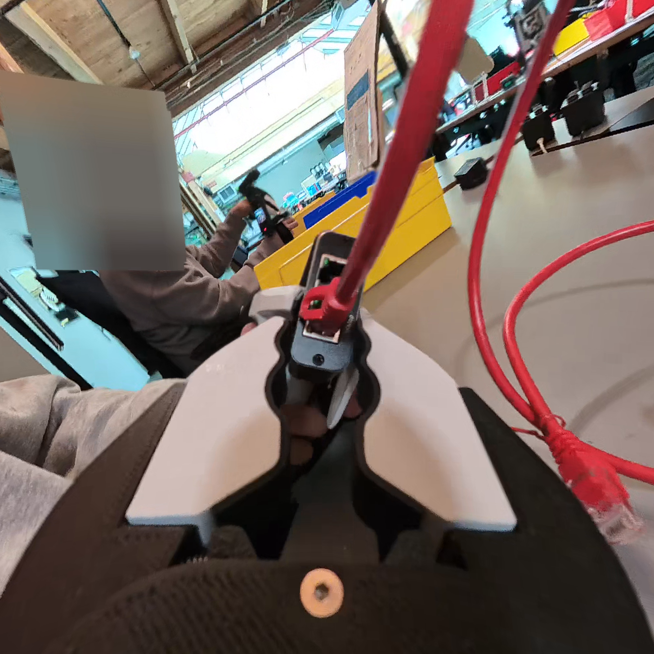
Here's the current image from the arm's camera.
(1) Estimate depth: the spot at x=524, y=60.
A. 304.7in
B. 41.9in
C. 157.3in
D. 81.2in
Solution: D
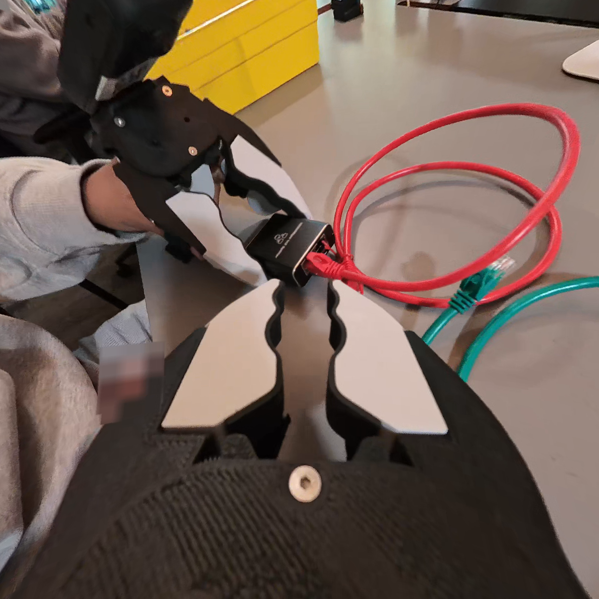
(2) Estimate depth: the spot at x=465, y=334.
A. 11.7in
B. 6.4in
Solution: B
